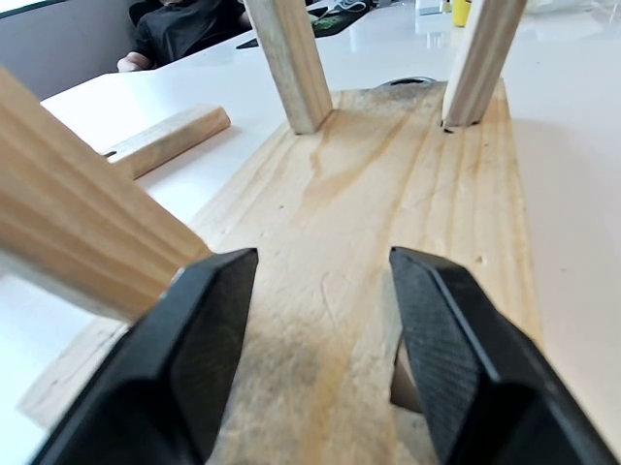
depth check: the point at column 283, row 417 beyond the point at column 335, row 201? (Y/N) N
checking depth order, the point at column 312, row 112 or the point at column 214, row 292 nearer the camera? point at column 214, row 292
How much extra depth does the point at column 461, row 237 have over the point at column 328, row 391? Give it in meters. Number only. 0.029
From where this photo was taken, how far away is the point at column 251, row 268? Give it in meters. Number only. 0.093
What's the distance between the point at column 312, row 112 and the point at column 335, row 201? Give it in meters. Number only. 0.083
Distance of the point at column 461, row 237 relative to the point at column 283, row 417? Give it in meters. Number only. 0.086
